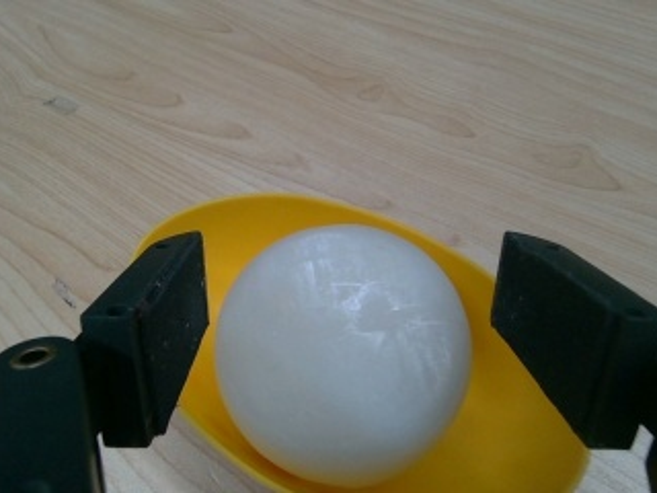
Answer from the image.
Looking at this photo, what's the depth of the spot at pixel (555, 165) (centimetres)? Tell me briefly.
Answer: 20.7 centimeters from the camera.
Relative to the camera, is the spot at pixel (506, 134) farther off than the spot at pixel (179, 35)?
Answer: No.
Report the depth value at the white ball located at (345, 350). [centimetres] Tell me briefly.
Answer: Approximately 10.3 centimeters.
